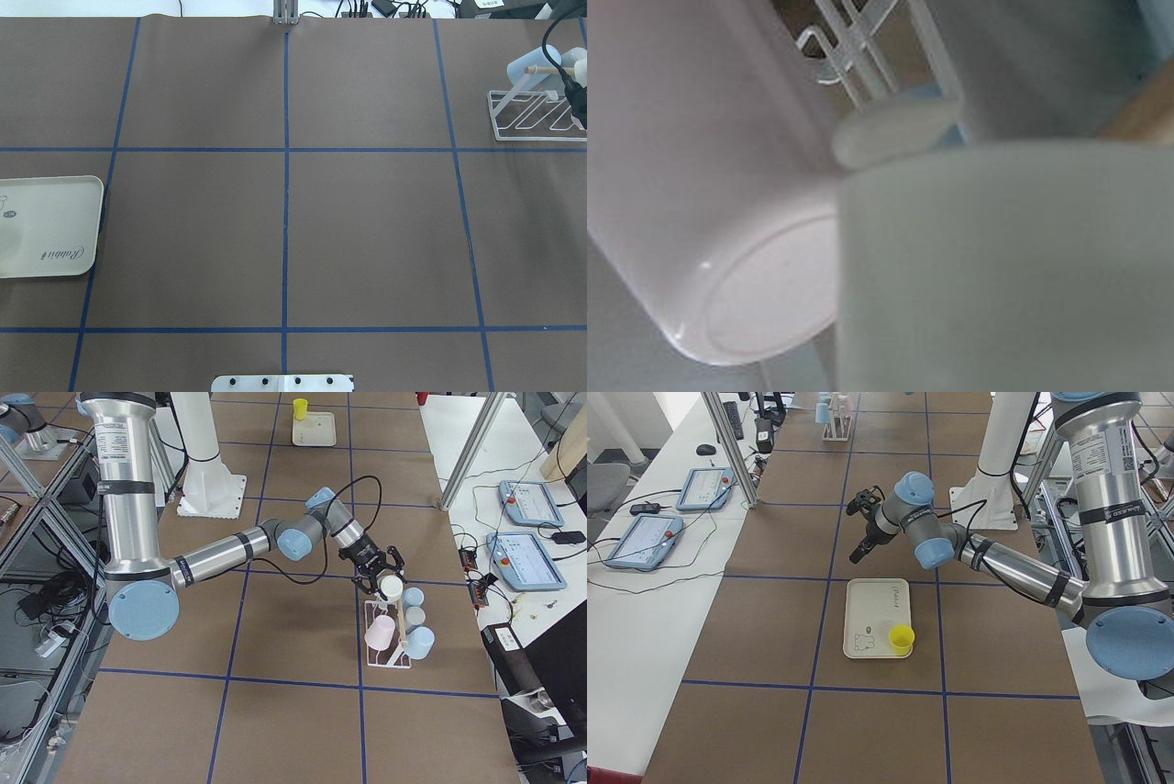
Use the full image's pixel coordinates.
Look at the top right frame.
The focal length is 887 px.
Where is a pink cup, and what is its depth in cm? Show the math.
Pixel: (676, 164)
Edge pixels: (589, 235), (817, 84)
Size in pixels = sqrt((817 - 589)^2 + (235 - 84)^2) = 273 px
True size: about 6.3 cm
Depth = focal length * true size / size in pixels = 887 * 6.3 / 273 = 20.5 cm
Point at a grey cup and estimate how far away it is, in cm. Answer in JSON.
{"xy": [1021, 29], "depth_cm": 23.7}
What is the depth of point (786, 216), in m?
0.189
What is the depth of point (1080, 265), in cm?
10.1
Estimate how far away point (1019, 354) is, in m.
0.100
